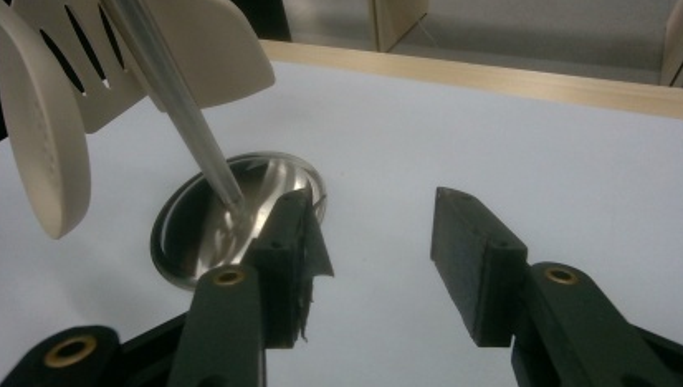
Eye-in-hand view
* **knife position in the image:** Not in the image.
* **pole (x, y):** (169, 96)
